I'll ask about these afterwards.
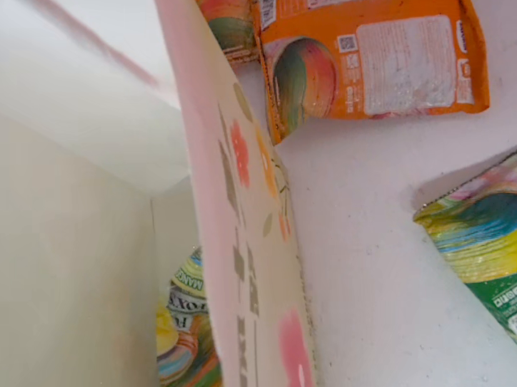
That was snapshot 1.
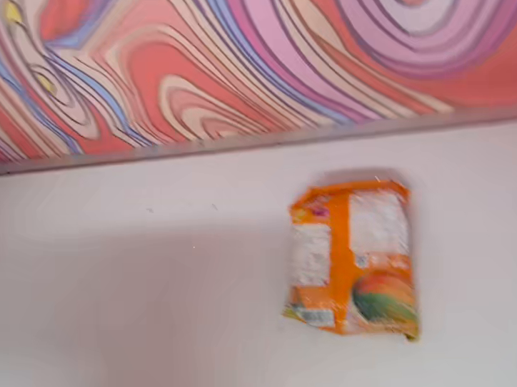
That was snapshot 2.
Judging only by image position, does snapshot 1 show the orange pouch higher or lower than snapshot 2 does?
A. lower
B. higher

B.

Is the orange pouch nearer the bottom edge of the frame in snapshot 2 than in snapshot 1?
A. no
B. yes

B.

